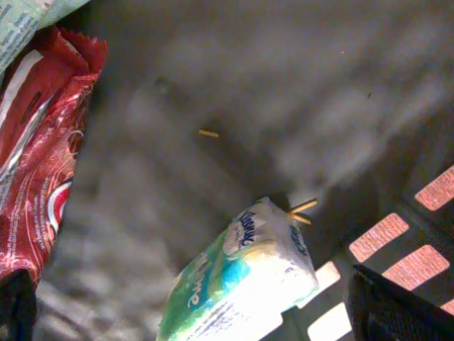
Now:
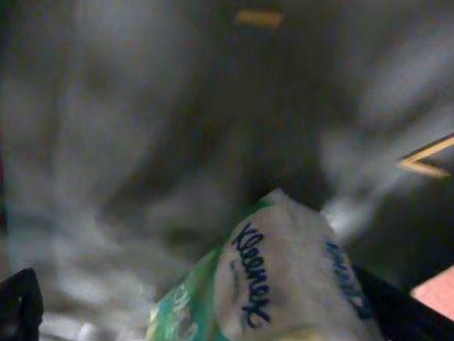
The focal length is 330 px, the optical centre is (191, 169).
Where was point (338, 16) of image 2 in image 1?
[273, 166]
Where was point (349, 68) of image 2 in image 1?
[280, 189]
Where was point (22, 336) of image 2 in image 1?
on the gripper
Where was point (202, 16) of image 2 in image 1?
[211, 161]
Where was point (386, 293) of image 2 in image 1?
on the gripper
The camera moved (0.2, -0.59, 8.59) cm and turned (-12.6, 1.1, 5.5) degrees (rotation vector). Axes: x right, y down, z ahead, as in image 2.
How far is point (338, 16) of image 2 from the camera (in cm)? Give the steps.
Same point in image 1: (273, 166)
Lens distortion: small
Corrected for the turn = (273, 166) rotated by (12.6, -1.1, -5.5) degrees = (264, 85)
Parallax in x = 264 - 338 = -74 px
Pixels from centre = 264 - 191 = 73 px
Depth = (focal length * move right - pixels from centre * move ahead) / parallax = (330 * 0.2 - 73 * 8.59) / (-74) = (66 - 627.07) / (-74) = -561.07 / (-74) = 7.6 cm
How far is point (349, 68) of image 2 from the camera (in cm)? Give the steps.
Same point in image 1: (280, 189)
Lens distortion: small
Corrected for the turn = (280, 189) rotated by (12.6, -1.1, -5.5) degrees = (272, 108)
Parallax in x = 272 - 349 = -77 px
Pixels from centre = 272 - 191 = 81 px
Depth = (focal length * move right - pixels from centre * move ahead) / parallax = (330 * 0.2 - 81 * 8.59) / (-77) = (66 - 695.79) / (-77) = -629.79 / (-77) = 8.2 cm
